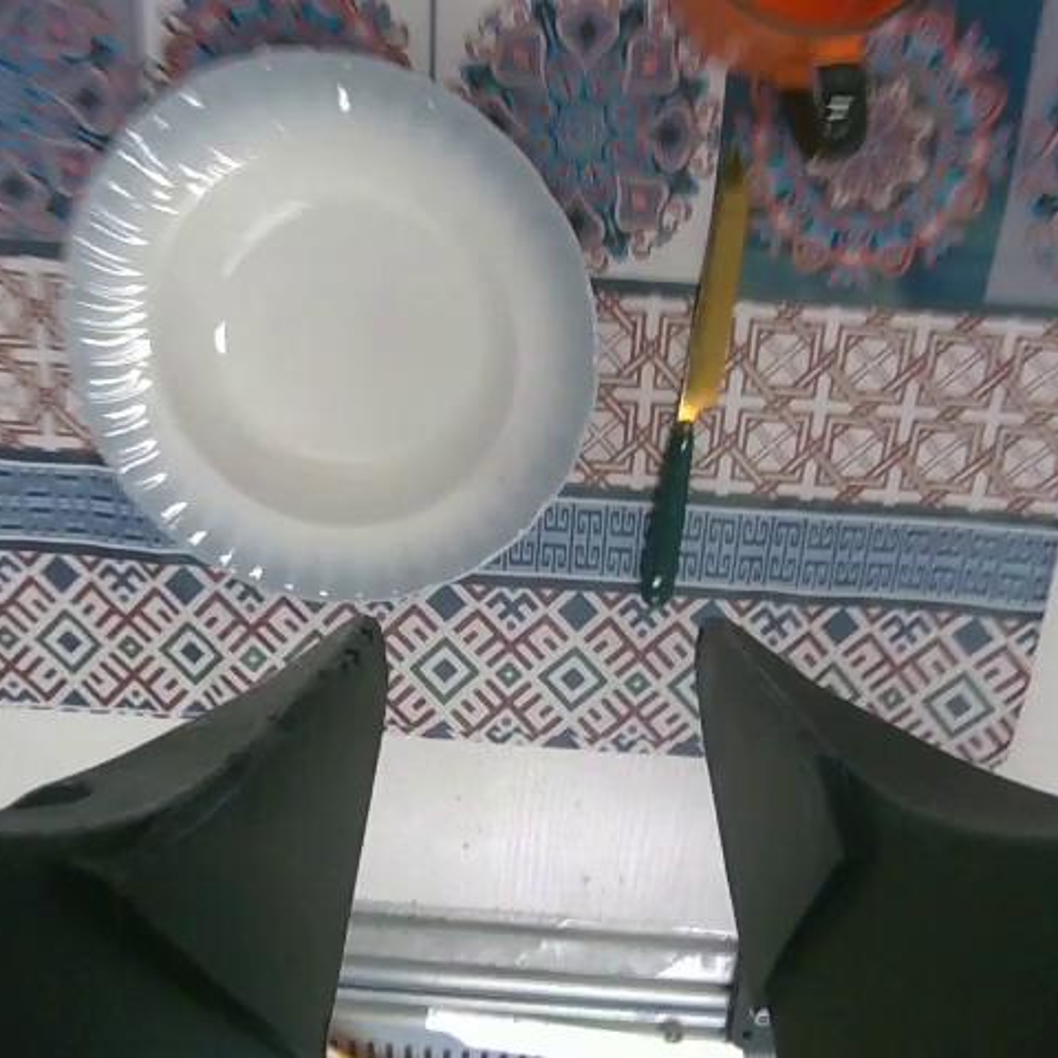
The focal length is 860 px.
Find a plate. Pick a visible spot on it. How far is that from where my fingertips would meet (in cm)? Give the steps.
Where the fingertips would meet: at (543, 636), depth ~ 14.9 cm
Plate: at (331, 298), depth ~ 35.2 cm
Ahead = object depth - fingertip depth = 35.2 - 14.9 = 20.3 cm
Right of the fingertips ~ -8.9 cm
Down from the fingertips ~ -11.5 cm
Total distance = sqrt(ahead**2 + right**2 + down**2) = sqrt(20.3**2 + (-8.9)**2 + (-11.5)**2) = 25.0 cm
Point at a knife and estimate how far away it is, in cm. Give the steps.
Pixel: (708, 353)
Opposite edges: (655, 601), (744, 163)
Apparent size = sqrt((744 - 655)**2 + (601 - 163)**2) = 447 px
Physical size ~ 19.0 cm
Depth = focal length * physical size / apparent size = 860 * 19.0 / 447 = 36.6 cm
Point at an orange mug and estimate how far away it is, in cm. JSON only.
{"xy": [805, 45], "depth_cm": 26.3}
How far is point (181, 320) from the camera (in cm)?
34.5
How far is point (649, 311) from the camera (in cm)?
36.1
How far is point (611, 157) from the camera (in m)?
0.343
